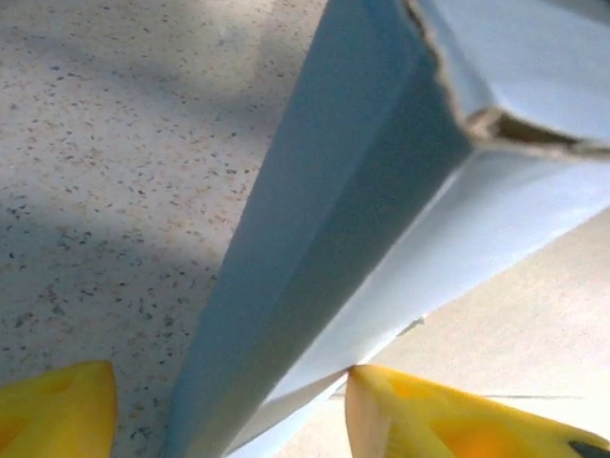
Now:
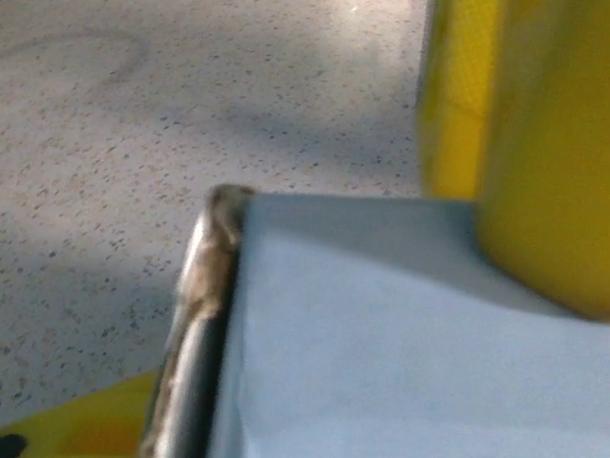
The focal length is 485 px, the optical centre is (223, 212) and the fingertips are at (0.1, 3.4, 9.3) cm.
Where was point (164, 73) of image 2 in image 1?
[47, 17]
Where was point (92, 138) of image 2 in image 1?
out of view
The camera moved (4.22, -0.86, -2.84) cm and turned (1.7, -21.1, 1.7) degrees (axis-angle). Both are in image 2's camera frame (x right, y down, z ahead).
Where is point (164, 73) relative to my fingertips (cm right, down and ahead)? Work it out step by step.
Match in image 1: (47, 17)
Lens distortion: small
Corrected for the turn = (47, 17) rotated by (-1.7, 21.1, -1.7) degrees = (229, 47)
Shift in x = 229 - 164 = 65 px
Pixels from centre = 229 - 223 = 6 px
Depth = (focal length * move right - pixels from centre * move ahead) / shift = (485 * 4.22 - 6 * (-2.84)) / 65 = (2046.7 - (-17.04)) / 65 = 2063.74 / 65 = 31.7 cm
Right of the camera = (x - centre x) * depth / focal length = (164 - 223) * 31.7 / 485 = -3.9 cm
Down from the camera = (y - centre y) * depth / focal length = (73 - 212) * 31.7 / 485 = -9.1 cm
From the fingertips = (right, down, depth) - fingertips = (-3.9, -9.1, 31.7) - (0.1, 3.4, 9.3) = (-4.0, -12.5, 22.4) cm
Between the fingers? no
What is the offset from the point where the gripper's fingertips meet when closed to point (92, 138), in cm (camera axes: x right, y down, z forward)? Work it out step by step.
Match in image 1: out of view, so can't triangulate
Estimated depth ~ 27.9 cm
Right of the camera = (x - centre x) * depth / focal length = (92 - 223) * 27.9 / 485 = -7.5 cm
Down from the camera = (y - centre y) * depth / focal length = (138 - 212) * 27.9 / 485 = -4.3 cm
From the fingertips = (right, down, depth) - fingertips = (-7.5, -4.3, 27.9) - (0.1, 3.4, 9.3) = (-7.6, -7.7, 18.6) cm
Between the fingers? no
